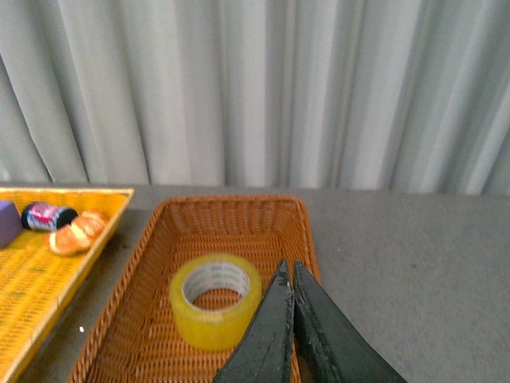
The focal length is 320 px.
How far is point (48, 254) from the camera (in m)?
0.52
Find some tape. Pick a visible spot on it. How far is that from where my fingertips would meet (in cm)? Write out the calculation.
Where the fingertips would meet: pixel (280, 266), depth ≈ 10.0 cm
Tape: pixel (213, 330), depth ≈ 34.0 cm
Ahead = object depth − fingertip depth = 34.0 − 10.0 = 24.0 cm
Right of the fingertips ≈ -5.3 cm
Down from the fingertips ≈ 12.3 cm
Distance = √(ahead² + right² + down²) = √(24.0² + (-5.3)² + 12.3²) = 27.5 cm
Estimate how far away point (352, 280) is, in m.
0.47
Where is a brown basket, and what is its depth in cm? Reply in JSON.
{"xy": [135, 345], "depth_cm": 36.2}
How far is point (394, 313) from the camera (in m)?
0.42
